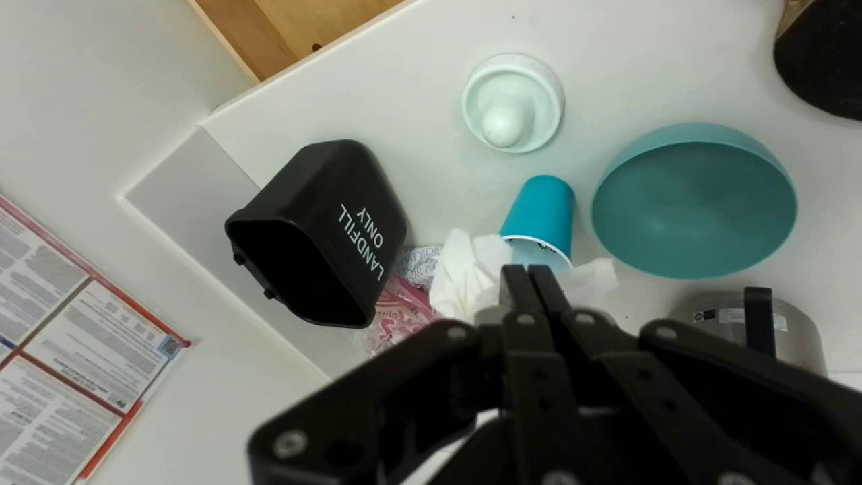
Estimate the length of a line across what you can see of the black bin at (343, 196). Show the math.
Physical span ≈ 18.6 cm
Edges: (274, 177), (381, 290)
Span in pixels = √((381 − 274)² + (290 − 177)²) = 156 px
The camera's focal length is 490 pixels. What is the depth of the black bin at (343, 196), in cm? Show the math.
Distance from the camera = focal length × physical span ÷ span in pixels = 490 × 18.6 ÷ 156 = 58.4 cm
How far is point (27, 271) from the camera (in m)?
0.52
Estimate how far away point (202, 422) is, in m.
0.67
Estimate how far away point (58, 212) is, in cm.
55.5
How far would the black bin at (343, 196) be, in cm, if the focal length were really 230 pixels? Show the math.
Distance from the camera = focal length × physical span ÷ span in pixels = 230 × 18.6 ÷ 156 = 27.4 cm
